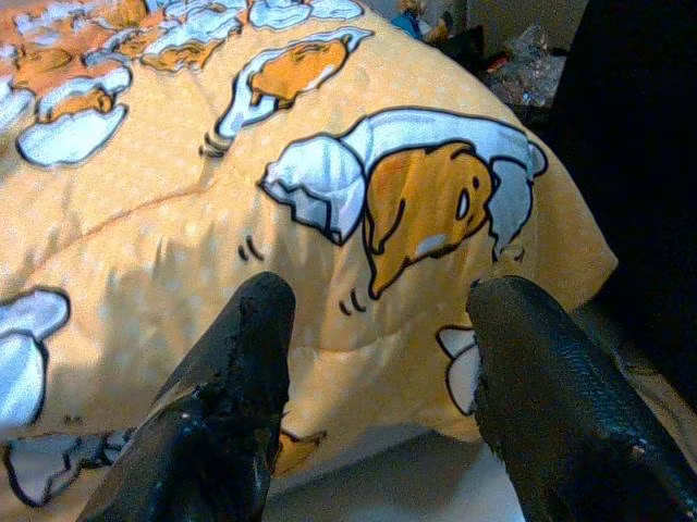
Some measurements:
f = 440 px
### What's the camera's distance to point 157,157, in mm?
About 472mm.

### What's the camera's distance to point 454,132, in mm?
About 444mm.

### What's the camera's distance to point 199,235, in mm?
About 399mm.

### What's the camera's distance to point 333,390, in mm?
About 472mm.

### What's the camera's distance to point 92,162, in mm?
About 492mm.

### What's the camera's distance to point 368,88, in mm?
About 479mm.

